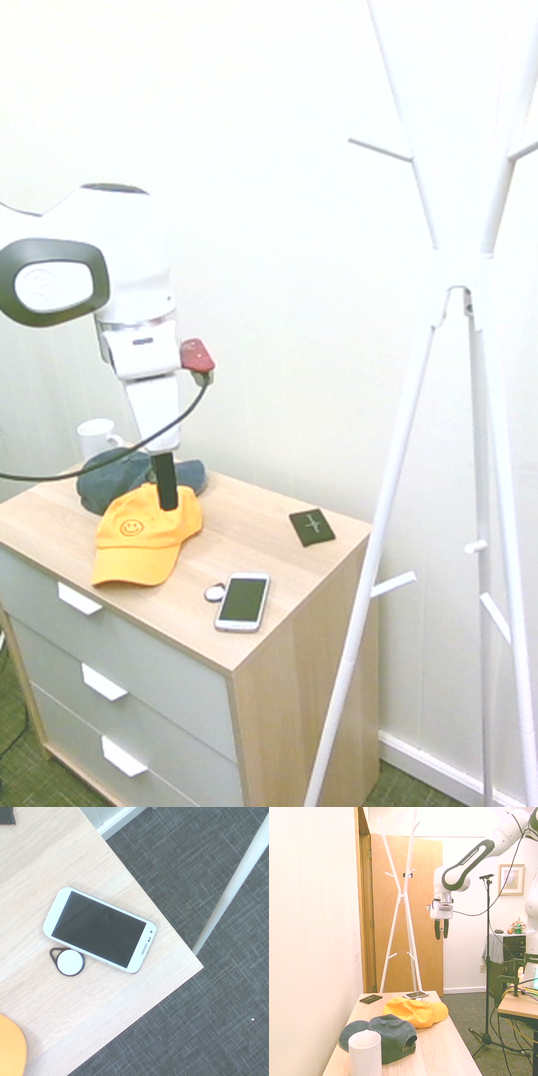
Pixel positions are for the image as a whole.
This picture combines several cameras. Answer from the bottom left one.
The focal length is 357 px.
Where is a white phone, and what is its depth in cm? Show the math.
Pixel: (100, 930)
Edges: (50, 908), (149, 951)
Apparent span = sqrt((149 - 50)**2 + (951 - 908)**2) = 108 px
Real span ~ 12.6 cm
Depth = focal length * real span / apparent span = 357 * 12.6 / 108 = 41.6 cm
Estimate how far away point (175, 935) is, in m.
0.428
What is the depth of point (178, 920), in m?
1.137
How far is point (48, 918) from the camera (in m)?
0.421
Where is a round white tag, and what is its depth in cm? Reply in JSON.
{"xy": [70, 962], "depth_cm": 42.2}
